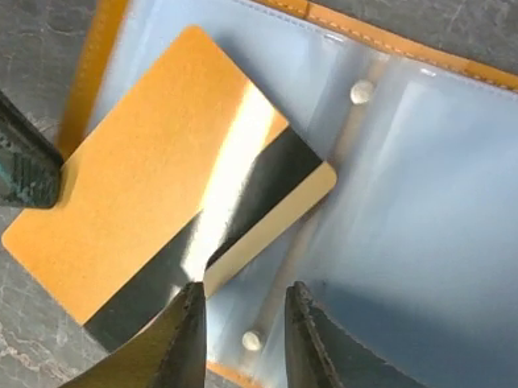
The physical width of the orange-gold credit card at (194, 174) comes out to 5.3 centimeters.
